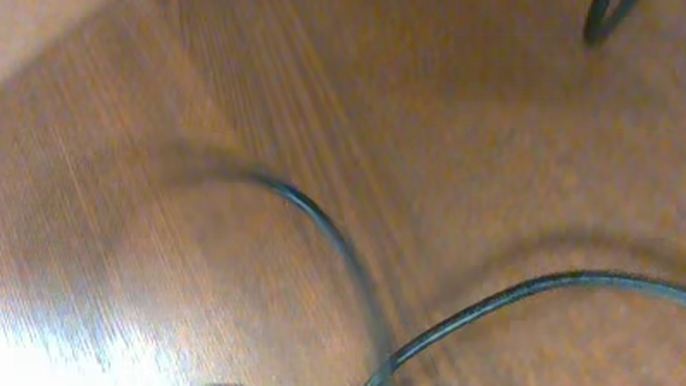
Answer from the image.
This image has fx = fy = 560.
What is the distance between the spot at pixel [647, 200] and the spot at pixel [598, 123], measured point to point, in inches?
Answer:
about 1.7 in
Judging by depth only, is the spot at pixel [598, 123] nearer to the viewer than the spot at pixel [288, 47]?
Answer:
yes
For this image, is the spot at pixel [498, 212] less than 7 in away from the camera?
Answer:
no
